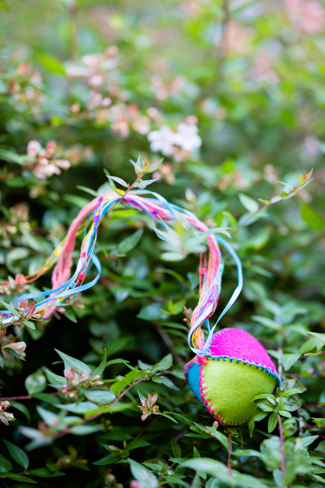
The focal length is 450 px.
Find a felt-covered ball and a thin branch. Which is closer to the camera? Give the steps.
Felt-covered ball: pixel (232, 375), depth ≈ 31.7 cm
Thin branch: pixel (262, 209), depth ≈ 40.3 cm
Depths: 31.7 < 40.3
Closer: felt-covered ball
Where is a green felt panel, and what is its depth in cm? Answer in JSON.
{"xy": [234, 389], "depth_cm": 31.7}
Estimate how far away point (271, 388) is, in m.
0.333
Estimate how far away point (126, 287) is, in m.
0.424
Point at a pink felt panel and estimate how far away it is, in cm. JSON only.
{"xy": [240, 347], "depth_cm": 32.8}
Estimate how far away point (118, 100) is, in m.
0.561
